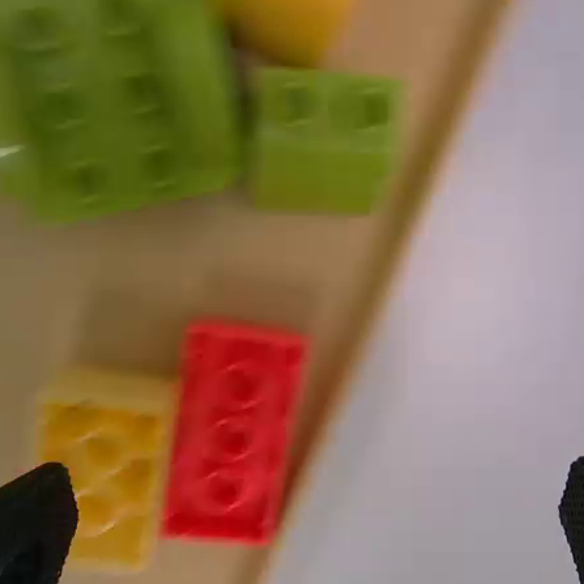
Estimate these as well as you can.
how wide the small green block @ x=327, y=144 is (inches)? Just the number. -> 1.4
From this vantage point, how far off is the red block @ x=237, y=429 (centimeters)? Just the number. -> 14.9
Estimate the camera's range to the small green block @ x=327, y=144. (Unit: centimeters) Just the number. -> 12.0
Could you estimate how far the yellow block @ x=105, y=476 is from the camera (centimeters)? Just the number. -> 13.4
